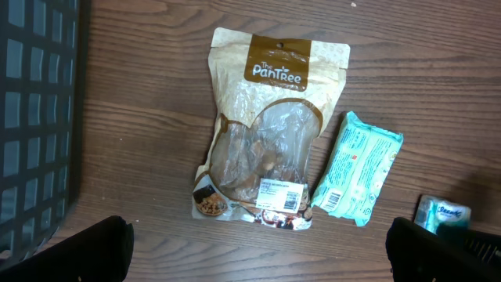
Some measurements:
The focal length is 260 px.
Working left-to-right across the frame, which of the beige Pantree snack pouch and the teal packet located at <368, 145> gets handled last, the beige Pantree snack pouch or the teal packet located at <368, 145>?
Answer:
the teal packet
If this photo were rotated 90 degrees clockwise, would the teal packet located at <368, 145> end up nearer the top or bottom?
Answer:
bottom
